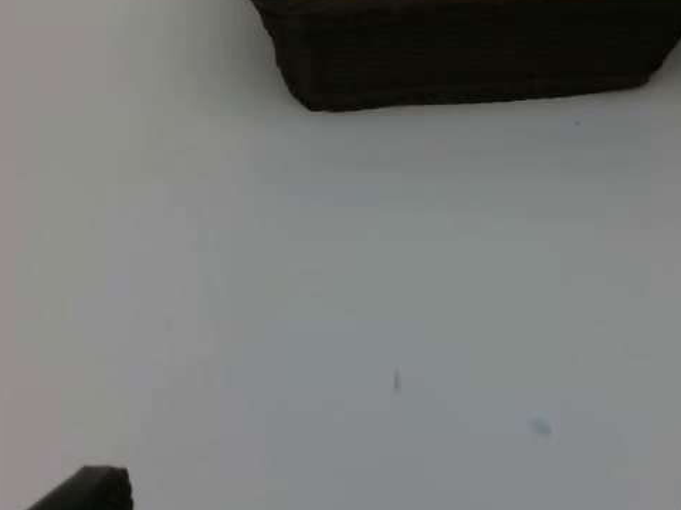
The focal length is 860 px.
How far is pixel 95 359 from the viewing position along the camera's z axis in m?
0.431

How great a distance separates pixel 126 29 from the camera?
1.897 feet

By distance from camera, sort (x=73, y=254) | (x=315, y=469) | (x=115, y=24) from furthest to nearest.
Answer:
(x=115, y=24)
(x=73, y=254)
(x=315, y=469)

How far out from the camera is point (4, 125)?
0.526 m

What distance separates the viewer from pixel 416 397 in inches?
16.48

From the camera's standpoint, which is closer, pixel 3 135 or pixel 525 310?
pixel 525 310

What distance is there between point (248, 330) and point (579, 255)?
0.185m

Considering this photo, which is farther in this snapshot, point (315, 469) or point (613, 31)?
point (613, 31)

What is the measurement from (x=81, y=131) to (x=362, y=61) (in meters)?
0.172

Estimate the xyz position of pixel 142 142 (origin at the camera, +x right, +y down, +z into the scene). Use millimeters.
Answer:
(-117, -67, 520)

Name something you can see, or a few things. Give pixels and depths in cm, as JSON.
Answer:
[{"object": "dark basket", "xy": [478, 41], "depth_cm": 49.5}]

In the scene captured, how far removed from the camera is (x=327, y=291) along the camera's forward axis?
45.7 cm

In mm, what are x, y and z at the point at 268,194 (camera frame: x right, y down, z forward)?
(-41, -35, 497)

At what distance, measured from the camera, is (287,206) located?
49.2 centimetres

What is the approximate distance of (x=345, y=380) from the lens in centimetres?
42.5

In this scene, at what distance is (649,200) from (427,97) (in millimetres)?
147

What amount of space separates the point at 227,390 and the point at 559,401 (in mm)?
162

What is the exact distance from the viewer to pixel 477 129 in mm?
530
